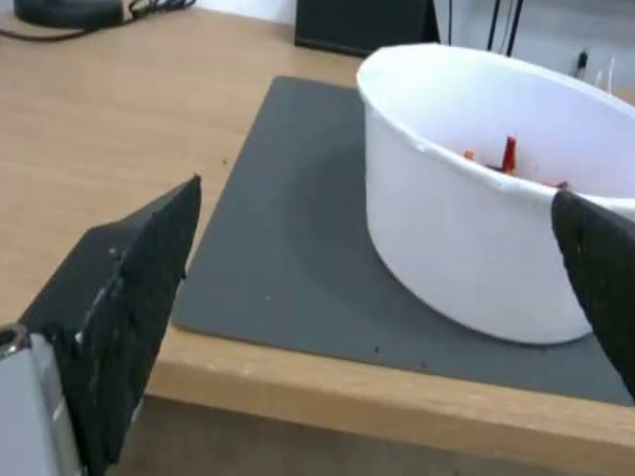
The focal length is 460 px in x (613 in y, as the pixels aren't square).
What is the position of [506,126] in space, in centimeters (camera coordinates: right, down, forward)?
(17.4, -7.7, 40.8)

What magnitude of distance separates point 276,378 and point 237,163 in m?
0.20

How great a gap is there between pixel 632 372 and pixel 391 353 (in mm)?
193

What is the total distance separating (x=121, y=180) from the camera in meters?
0.39

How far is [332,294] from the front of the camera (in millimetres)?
313

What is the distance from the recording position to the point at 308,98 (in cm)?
56.0

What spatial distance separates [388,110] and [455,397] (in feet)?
0.67

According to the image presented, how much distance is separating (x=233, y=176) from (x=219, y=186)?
0.054ft

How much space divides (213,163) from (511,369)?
28.3 centimetres

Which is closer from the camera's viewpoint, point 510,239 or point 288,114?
point 510,239

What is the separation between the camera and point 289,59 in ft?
2.21

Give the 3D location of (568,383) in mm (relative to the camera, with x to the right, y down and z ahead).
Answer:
(155, 67, 275)

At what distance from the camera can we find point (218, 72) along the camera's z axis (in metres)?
0.60

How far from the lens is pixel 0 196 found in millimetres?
355

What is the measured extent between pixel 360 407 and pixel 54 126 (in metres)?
0.36

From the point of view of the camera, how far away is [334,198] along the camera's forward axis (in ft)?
1.30

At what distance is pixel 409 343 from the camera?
287 mm

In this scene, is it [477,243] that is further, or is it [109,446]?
[477,243]

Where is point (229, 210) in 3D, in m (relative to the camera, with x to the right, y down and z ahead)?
(-0.071, -0.017, 0.370)

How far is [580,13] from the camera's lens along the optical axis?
2.72m

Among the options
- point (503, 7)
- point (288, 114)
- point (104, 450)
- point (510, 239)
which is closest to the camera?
point (104, 450)

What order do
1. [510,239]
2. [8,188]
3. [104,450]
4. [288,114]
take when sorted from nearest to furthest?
[104,450]
[510,239]
[8,188]
[288,114]

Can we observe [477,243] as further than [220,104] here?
No
